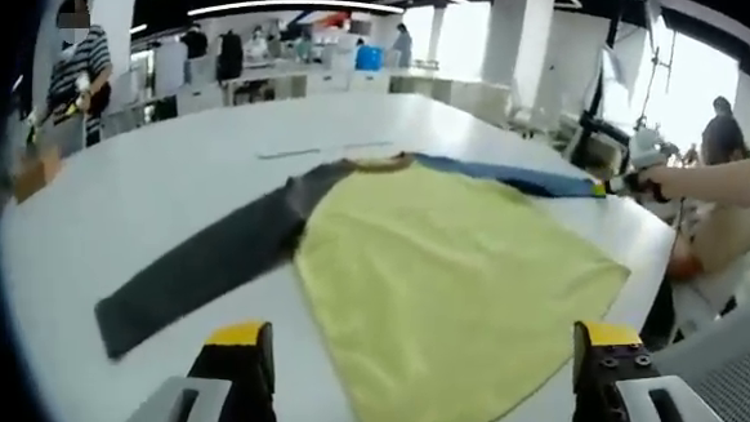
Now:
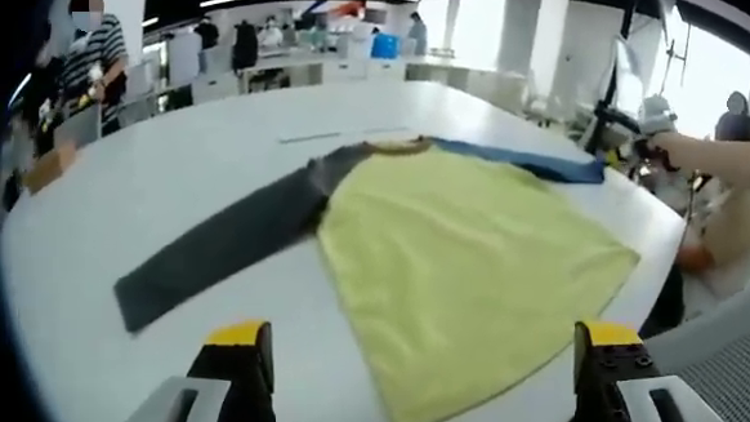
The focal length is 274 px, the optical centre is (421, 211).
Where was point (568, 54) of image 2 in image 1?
[553, 64]
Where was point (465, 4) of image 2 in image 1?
[450, 15]
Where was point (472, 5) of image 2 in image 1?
[456, 16]
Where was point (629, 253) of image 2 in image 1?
[619, 268]
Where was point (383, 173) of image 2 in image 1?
[363, 192]
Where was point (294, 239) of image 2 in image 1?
[271, 264]
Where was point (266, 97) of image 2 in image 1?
[248, 110]
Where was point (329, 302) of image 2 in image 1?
[307, 330]
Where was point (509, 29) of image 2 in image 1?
[493, 40]
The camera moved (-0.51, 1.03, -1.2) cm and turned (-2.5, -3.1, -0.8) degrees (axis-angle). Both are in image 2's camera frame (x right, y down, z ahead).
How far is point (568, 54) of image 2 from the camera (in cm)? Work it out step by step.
Match in image 1: (553, 64)
Lens distortion: too large to triangulate
Depth ≈ 352.4 cm
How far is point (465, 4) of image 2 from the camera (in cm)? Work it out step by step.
Match in image 1: (450, 15)
Lens distortion: too large to triangulate
Depth ≈ 458.0 cm
